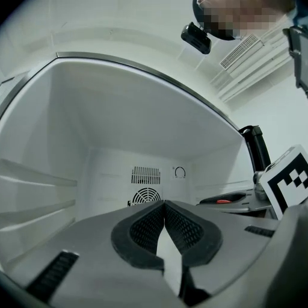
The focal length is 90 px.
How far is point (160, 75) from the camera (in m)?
0.091
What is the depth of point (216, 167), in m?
0.246
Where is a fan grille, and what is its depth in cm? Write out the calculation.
Pixel: (146, 195)
Edge pixels: (133, 197), (158, 192)
Size in pixels = √((158 − 133)² + (197 − 192)²) = 25 px
Physical size ≈ 7.1 cm
Distance = focal length × physical size / size in pixels = 90 × 7.1 / 25 = 25.6 cm
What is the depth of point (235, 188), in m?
0.187
